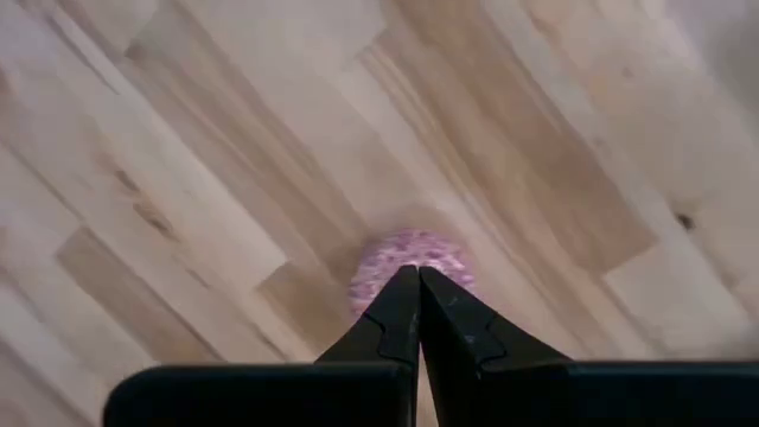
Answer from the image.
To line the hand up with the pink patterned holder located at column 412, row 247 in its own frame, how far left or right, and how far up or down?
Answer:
The gripper should go 0.003 m right and 0.035 m down.
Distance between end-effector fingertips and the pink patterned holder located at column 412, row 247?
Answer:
Looks like 0.102 m.
